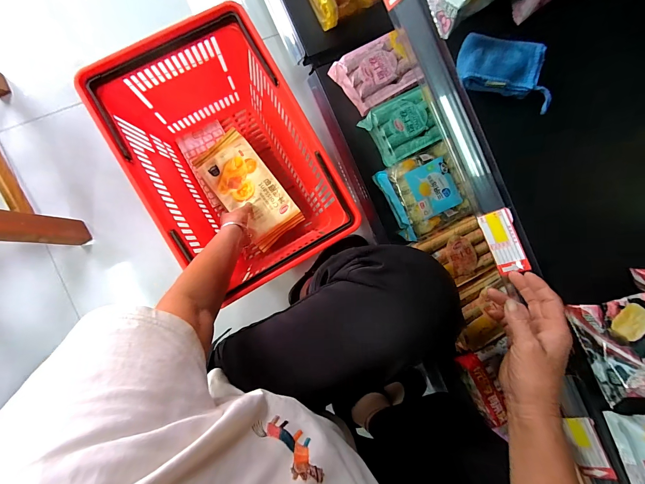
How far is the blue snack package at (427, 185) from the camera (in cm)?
67.4
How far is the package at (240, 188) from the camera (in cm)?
71.4
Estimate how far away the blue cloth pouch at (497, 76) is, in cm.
37.5
